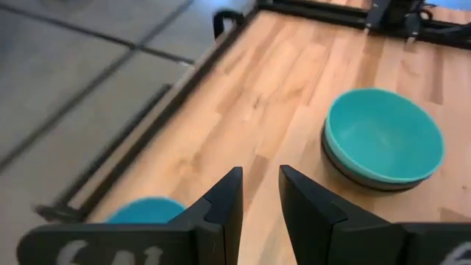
> The lone cyan bowl @ (143, 211), relative to the gripper: left side or right side?
(A) left
(B) right
A
> With 30 cm more along my pointing direction, would I still be short of the lone cyan bowl @ (143, 211)?
(A) No
(B) Yes
A
